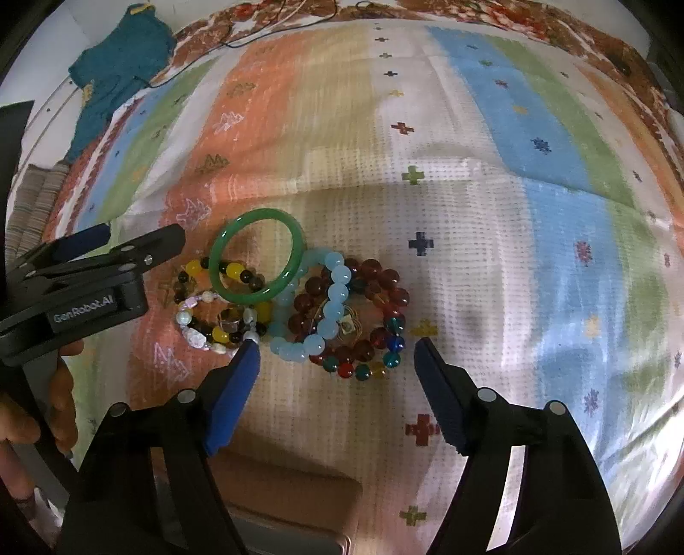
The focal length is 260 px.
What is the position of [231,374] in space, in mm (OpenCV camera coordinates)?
(-40, 34, 84)

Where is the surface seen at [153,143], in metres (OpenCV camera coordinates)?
(-0.273, -0.198, 0.271)

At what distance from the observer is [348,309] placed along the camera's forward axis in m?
0.163

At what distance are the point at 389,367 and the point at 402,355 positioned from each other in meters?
0.012

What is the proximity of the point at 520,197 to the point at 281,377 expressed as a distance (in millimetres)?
211

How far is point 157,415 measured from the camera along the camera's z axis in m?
0.060

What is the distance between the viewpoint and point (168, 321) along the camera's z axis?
178 millimetres

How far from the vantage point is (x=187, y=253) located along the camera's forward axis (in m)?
0.198

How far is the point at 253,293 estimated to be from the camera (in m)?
0.167

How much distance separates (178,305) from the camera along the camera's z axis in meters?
0.181

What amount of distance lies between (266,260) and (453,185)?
0.146 metres

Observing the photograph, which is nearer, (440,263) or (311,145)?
(440,263)

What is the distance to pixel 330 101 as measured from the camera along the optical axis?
0.225 metres

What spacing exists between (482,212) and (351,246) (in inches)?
3.76

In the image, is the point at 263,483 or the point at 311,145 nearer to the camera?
the point at 263,483

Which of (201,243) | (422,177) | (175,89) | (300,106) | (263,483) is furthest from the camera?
(175,89)

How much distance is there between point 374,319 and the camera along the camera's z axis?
6.24 inches

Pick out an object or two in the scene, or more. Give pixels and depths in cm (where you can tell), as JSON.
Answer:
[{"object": "dark red bead bracelet", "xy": [376, 299]}, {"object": "striped cloth", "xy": [535, 214], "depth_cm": 15.1}, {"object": "pearly bracelet", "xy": [201, 327]}, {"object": "yellow-and-black bead bracelet", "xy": [233, 271]}, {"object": "teal garment", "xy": [116, 73]}]
